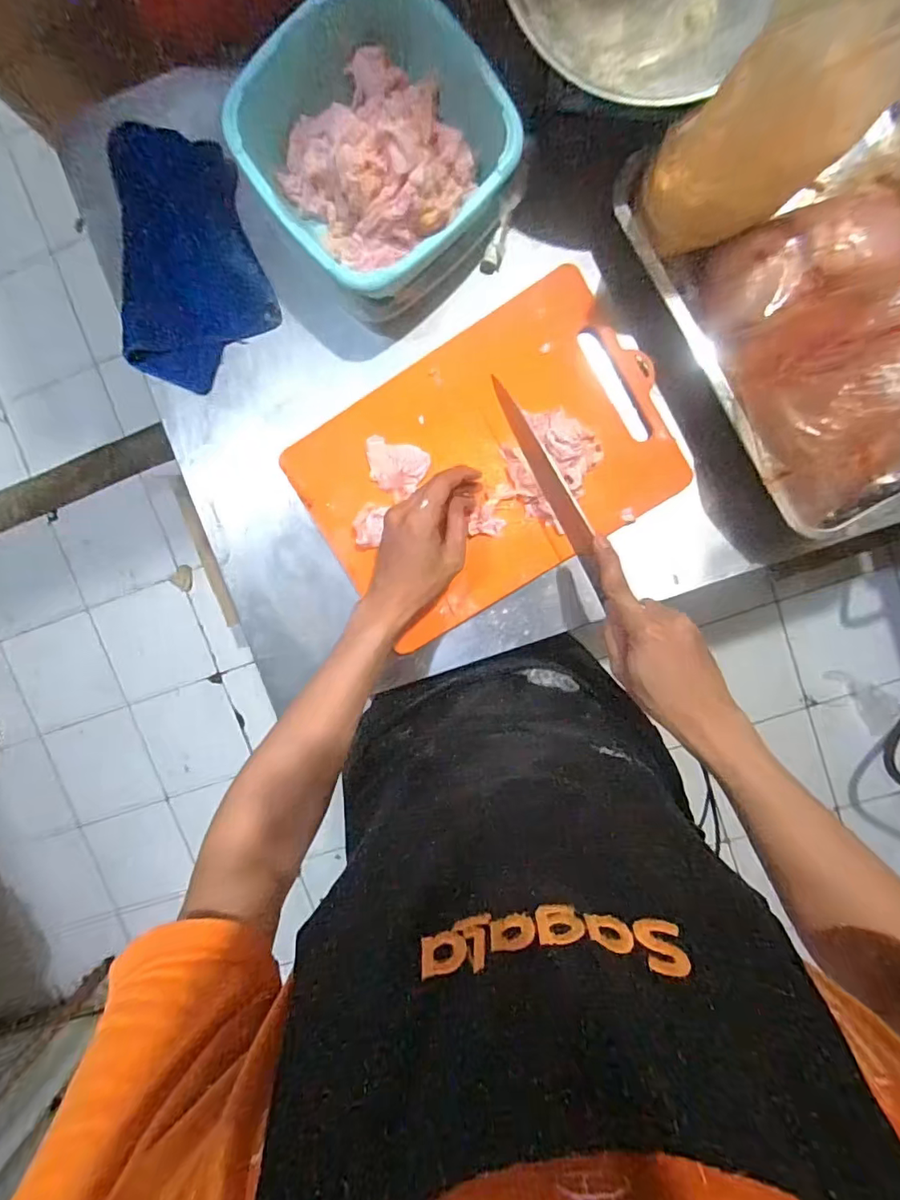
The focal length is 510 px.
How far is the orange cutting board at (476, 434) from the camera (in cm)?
51.8
